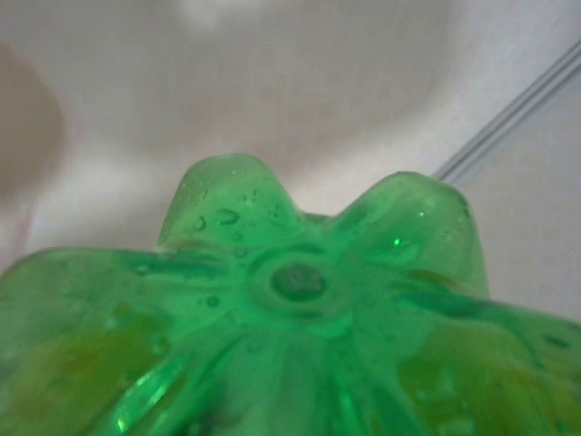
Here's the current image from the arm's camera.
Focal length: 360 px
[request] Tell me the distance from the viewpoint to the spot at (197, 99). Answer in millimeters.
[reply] around 411 mm
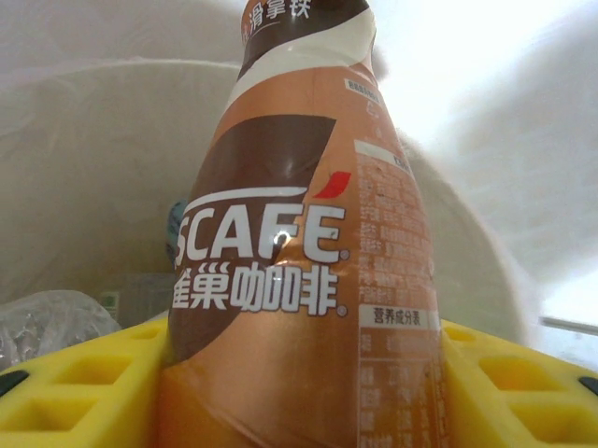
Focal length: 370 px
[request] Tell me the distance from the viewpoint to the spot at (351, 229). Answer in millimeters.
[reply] around 62 mm
